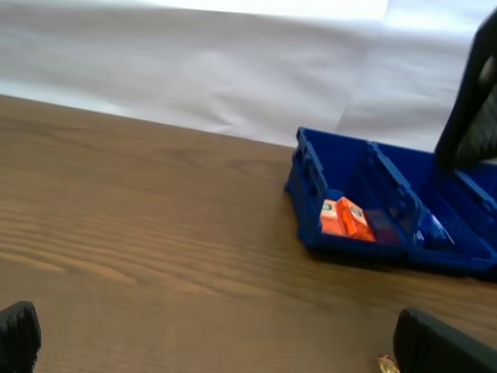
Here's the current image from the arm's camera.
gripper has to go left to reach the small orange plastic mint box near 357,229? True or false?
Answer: False.
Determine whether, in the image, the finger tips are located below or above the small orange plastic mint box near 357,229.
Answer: The finger tips appear below the small orange plastic mint box near 357,229 in the image.
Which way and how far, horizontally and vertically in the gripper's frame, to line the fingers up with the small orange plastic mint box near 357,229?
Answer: The gripper should go 144 millimetres right and 142 millimetres down.
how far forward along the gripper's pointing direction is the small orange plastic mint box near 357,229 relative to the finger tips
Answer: Looks like 281 millimetres.
